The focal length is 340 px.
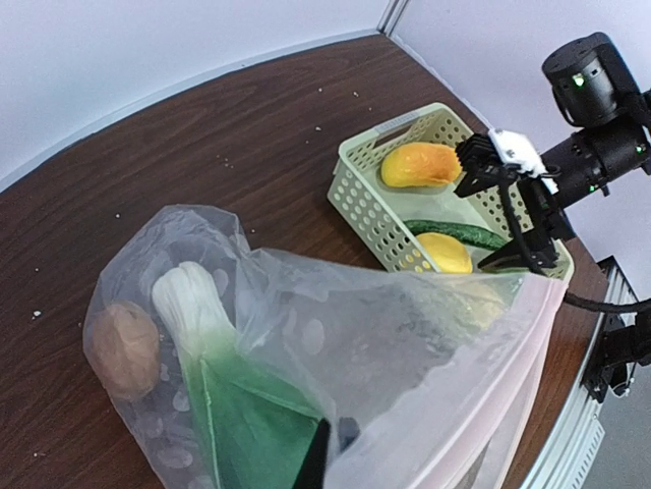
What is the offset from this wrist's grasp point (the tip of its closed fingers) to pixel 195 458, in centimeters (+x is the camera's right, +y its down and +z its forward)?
(-11.1, 10.9, 13.1)

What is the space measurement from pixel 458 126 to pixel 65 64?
1.653 ft

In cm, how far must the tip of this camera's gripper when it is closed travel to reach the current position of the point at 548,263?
26.9

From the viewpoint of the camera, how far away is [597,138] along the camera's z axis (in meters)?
0.225

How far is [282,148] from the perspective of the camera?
0.418m

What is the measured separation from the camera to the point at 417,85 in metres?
0.568

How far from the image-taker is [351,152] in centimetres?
34.7

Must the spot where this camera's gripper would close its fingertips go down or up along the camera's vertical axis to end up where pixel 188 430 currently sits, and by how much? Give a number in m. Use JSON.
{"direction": "down", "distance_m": 0.085}

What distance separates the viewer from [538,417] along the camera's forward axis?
0.375 metres

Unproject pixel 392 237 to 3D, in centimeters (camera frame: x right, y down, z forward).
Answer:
(5.9, -1.7, 34.2)

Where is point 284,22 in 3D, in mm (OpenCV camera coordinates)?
(-82, -380, 470)

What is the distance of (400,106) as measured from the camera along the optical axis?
524mm

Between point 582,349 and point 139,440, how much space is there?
61.7 centimetres

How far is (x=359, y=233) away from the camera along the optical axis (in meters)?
0.387

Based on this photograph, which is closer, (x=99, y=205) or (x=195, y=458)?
(x=195, y=458)

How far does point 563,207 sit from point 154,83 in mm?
522

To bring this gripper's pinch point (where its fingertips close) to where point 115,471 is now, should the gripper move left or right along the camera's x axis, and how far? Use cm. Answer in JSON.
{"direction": "left", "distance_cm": 20.2}

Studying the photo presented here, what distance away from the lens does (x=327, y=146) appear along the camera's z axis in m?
0.441

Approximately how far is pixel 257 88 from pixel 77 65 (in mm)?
255

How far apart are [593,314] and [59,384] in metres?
0.770

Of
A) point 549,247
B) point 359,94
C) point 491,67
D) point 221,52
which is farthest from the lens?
point 491,67

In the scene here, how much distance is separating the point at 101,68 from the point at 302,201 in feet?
1.025

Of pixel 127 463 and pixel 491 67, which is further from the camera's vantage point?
pixel 491 67

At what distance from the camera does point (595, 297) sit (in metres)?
0.504

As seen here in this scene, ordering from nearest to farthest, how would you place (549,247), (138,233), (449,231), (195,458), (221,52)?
(195,458), (549,247), (138,233), (449,231), (221,52)

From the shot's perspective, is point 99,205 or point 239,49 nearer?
point 99,205

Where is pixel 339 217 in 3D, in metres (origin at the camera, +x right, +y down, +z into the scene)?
(0.006, -0.044, 0.400)
